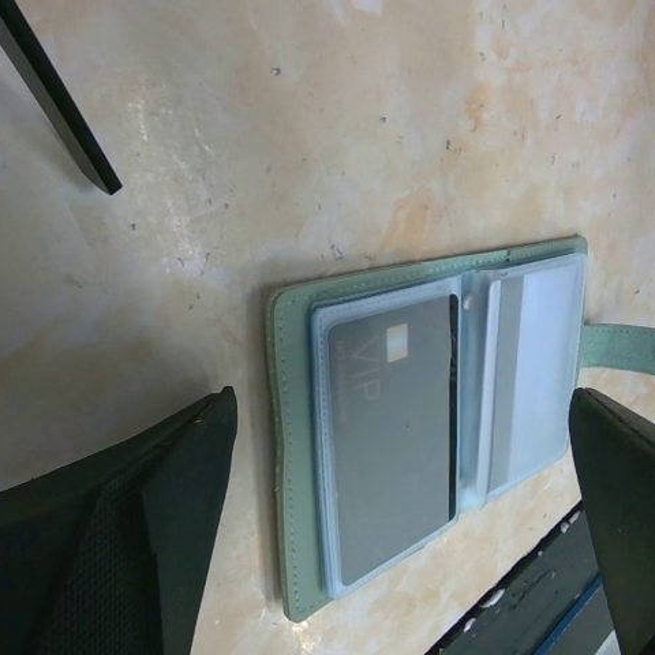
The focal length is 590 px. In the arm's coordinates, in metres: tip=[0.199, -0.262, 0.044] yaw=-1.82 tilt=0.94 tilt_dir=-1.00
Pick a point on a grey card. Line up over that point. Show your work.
Grey card: at (392, 423)
Where the gripper would land: (340, 380)
Error right in the image ≈ 0.020 m
Error up in the image ≈ -0.020 m
Image right, in the arm's axes = (cos(yaw), sin(yaw)) = (cos(-1.82), sin(-1.82)) = (-0.247, -0.969)
Image up, in the arm's axes = (-sin(yaw), cos(yaw)) = (0.969, -0.247)
Move = error right × image right + error up × image up = 0.020 × (-0.247, -0.969) + (-0.020) × (0.969, -0.247) = (-0.024, -0.014) m
Goal = tip + move = (0.199, -0.262) + (-0.024, -0.014) = (0.175, -0.276) m
Length of the move = √((-0.024)² + (-0.014)²) = 0.028 m
Lined up already (within 0.02 m)? 0.028 ≥ 0.02, so no
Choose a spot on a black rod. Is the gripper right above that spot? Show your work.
Black rod: at (45, 89)
Where the gripper would land: (340, 380)
Error right in the image ≈ -0.068 m
Error up in the image ≈ 0.069 m
Image right, in the arm's axes = (cos(yaw), sin(yaw)) = (cos(-1.82), sin(-1.82)) = (-0.247, -0.969)
Image up, in the arm's axes = (-sin(yaw), cos(yaw)) = (0.969, -0.247)
Move = error right × image right + error up × image up = -0.068 × (-0.247, -0.969) + 0.069 × (0.969, -0.247) = (0.084, 0.049) m
Goal = tip + move = (0.199, -0.262) + (0.084, 0.049) = (0.283, -0.213) m
Length of the move = √(0.084² + 0.049²) = 0.097 m
Lined up (within 0.02 m)? 0.097 ≥ 0.02, so no
